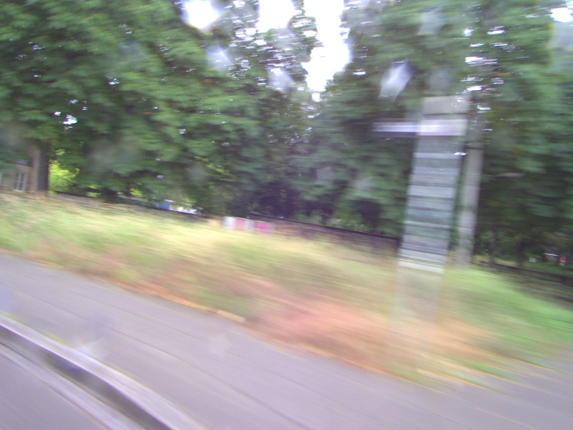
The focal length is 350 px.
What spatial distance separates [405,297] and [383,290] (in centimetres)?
38

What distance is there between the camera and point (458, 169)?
13.1 meters

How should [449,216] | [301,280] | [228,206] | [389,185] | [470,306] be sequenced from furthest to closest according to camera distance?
1. [228,206]
2. [449,216]
3. [389,185]
4. [470,306]
5. [301,280]

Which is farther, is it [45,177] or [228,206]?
[45,177]

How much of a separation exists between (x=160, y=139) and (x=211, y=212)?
13.5 metres

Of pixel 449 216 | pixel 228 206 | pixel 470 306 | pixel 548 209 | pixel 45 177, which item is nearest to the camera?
pixel 470 306

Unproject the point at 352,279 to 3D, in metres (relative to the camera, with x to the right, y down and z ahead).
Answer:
(1.06, 1.00, 5.62)

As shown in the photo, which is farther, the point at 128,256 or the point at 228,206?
the point at 228,206

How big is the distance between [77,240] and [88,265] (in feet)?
3.11

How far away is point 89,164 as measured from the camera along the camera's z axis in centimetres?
1436

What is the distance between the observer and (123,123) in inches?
565

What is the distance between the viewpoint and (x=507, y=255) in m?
54.4

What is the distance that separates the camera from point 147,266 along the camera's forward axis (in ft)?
20.7

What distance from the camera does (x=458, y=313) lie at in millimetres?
5772

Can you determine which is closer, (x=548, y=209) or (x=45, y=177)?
(x=548, y=209)

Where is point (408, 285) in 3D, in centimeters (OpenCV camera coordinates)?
(208, 116, 596)

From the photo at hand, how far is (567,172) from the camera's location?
1391 cm

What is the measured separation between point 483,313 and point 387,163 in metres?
6.41

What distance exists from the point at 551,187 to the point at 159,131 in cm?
1575

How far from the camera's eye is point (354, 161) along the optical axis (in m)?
11.7

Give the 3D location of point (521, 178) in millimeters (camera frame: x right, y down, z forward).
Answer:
(9409, -1384, 13916)

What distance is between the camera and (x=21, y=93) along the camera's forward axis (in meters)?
11.2

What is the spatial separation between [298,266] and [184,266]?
1.98 meters
